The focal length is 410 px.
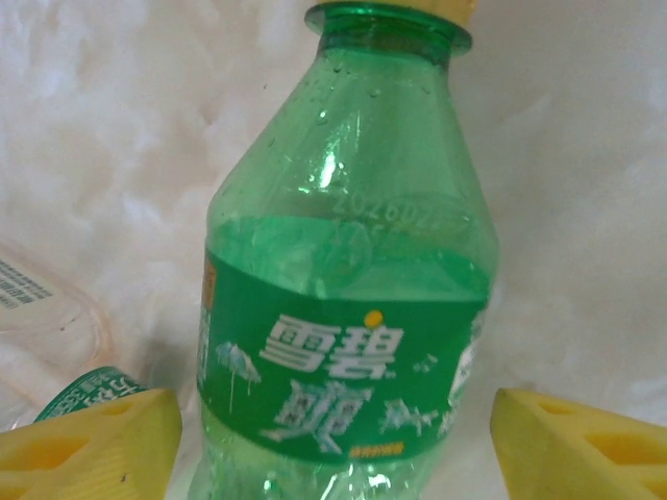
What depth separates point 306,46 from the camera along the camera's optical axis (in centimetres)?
11.6

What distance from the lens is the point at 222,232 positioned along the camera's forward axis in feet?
0.240

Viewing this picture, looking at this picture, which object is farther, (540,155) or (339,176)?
(540,155)

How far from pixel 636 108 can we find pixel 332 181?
0.079 meters

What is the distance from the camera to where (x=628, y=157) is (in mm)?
98

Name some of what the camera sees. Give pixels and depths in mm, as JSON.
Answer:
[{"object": "green plastic bottle", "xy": [344, 344], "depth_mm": 64}]

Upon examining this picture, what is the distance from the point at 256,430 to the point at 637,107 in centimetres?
11.0

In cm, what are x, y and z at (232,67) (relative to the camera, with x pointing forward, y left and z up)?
(12.5, 3.1, 5.7)

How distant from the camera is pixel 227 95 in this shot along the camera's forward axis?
127mm

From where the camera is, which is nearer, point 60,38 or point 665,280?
point 665,280

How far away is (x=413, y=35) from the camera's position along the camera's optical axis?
70 mm

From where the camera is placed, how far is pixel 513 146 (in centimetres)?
10.5

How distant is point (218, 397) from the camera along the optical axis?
3.01 inches

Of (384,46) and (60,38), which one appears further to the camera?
(60,38)

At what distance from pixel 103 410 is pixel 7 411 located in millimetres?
172

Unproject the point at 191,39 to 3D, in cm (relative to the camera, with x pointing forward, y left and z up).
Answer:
(12.7, 4.5, 6.7)

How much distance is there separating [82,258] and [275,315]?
0.131 metres

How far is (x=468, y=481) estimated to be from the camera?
0.423 feet
